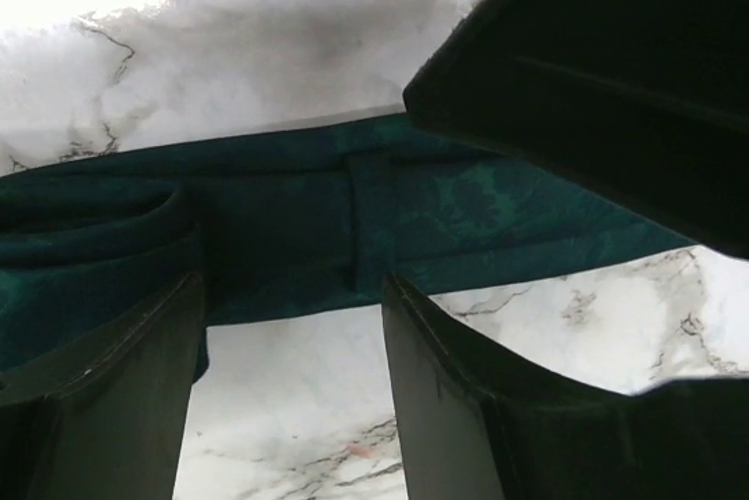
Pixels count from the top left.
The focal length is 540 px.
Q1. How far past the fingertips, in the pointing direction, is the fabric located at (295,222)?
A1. 27 mm

